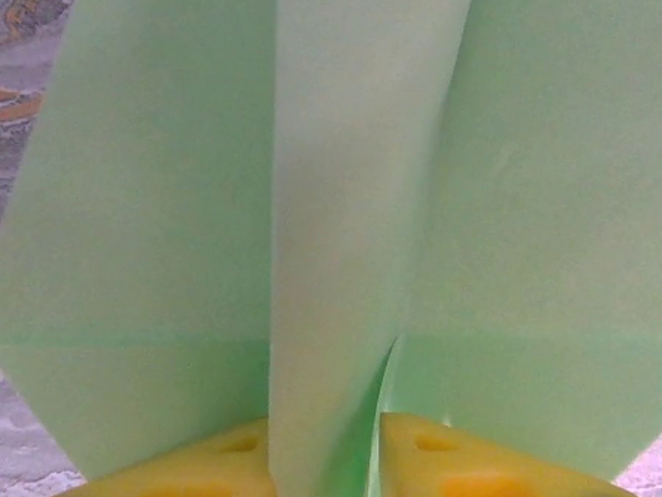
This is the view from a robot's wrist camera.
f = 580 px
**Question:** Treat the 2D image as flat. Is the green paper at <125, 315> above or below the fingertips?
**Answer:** above

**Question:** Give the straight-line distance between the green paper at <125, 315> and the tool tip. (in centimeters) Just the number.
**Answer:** 3.8

